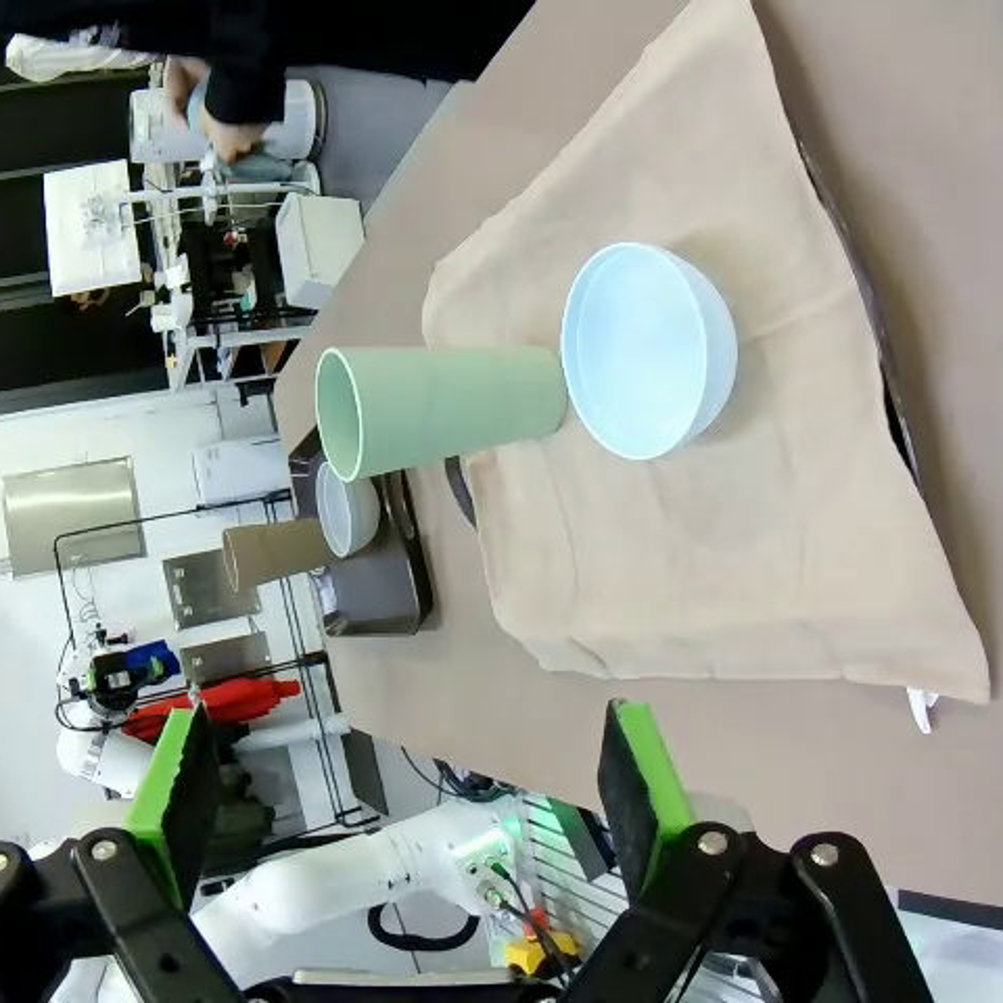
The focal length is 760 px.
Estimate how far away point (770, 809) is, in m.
0.40
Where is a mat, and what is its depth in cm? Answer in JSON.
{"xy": [724, 525], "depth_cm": 39.0}
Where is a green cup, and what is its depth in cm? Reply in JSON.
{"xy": [441, 408], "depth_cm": 46.3}
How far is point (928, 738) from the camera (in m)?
0.29
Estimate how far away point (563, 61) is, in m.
0.44
